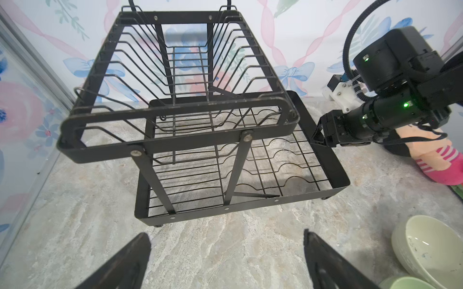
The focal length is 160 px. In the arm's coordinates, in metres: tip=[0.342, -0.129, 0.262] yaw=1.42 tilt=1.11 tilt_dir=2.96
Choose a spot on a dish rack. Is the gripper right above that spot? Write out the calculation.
Dish rack: at (214, 141)
Spot straight below the gripper: (219, 264)
Error right in the image ≈ -0.012 m
Error up in the image ≈ 0.078 m
Image right, in the arm's axes = (cos(yaw), sin(yaw)) = (cos(1.42), sin(1.42)) = (0.150, 0.989)
Image up, in the arm's axes = (-sin(yaw), cos(yaw)) = (-0.989, 0.150)
Move = error right × image right + error up × image up = -0.012 × (0.150, 0.989) + 0.078 × (-0.989, 0.150) = (-0.079, 0.000) m
Goal = tip + move = (0.342, -0.129) + (-0.079, 0.000) = (0.263, -0.129) m
Distance to move = √((-0.079)² + 0.000²) = 0.079 m
Lined up (within 0.02 m)? 0.079 ≥ 0.02, so no
